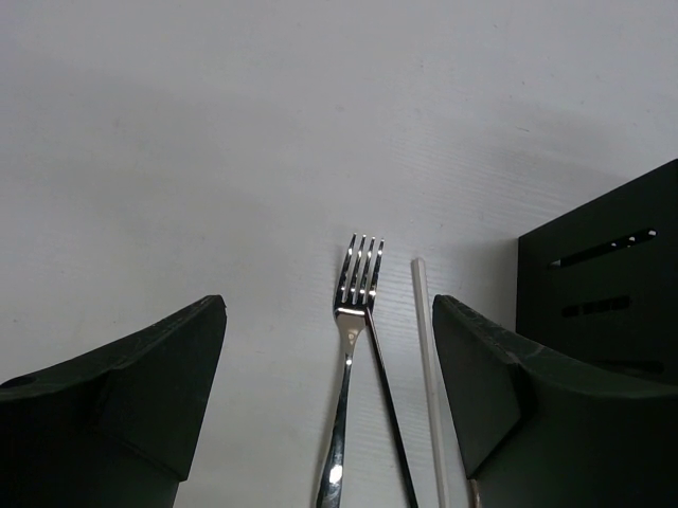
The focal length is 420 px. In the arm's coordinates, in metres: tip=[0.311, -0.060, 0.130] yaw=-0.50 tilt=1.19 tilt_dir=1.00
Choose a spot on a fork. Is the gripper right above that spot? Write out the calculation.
Fork: pixel (354, 301)
Spot straight below the gripper: (300, 339)
Offset right in the image ≈ 0.035 m
Offset up in the image ≈ 0.026 m
Image right, in the arm's axes = (cos(yaw), sin(yaw)) = (cos(-0.50), sin(-0.50)) = (0.878, -0.479)
Image up, in the arm's axes = (-sin(yaw), cos(yaw)) = (0.479, 0.878)
Move = offset right × image right + offset up × image up = 0.035 × (0.878, -0.479) + 0.026 × (0.479, 0.878) = (0.043, 0.006) m
New position = tip + move = (0.311, -0.060) + (0.043, 0.006) = (0.354, -0.054) m
Length of the move = √(0.043² + 0.006²) = 0.043 m
Lined up (within 0.02 m)? 0.043 ≥ 0.02, so no
